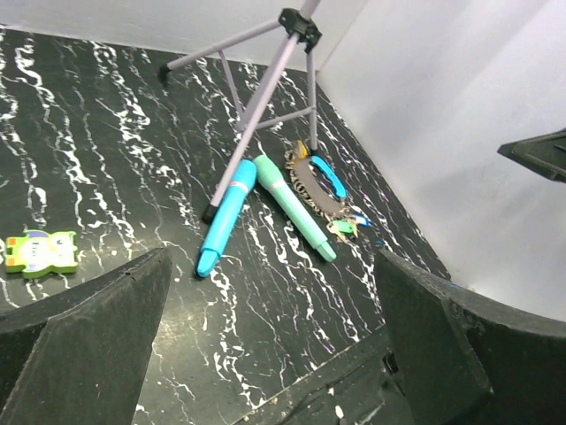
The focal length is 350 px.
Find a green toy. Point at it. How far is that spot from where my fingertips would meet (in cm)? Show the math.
Where the fingertips would meet: at (272, 257), depth ~ 14.9 cm
Green toy: at (36, 254), depth ~ 39.6 cm
Forward = object depth - fingertip depth = 39.6 - 14.9 = 24.7 cm
Right of the fingertips ~ -27.5 cm
Down from the fingertips ~ 2.7 cm
Total distance = sqrt(forward**2 + right**2 + down**2) = sqrt(24.7**2 + (-27.5)**2 + 2.7**2) = 37.1 cm
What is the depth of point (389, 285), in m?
0.130
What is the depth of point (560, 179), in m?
0.440
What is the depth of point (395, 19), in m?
0.857
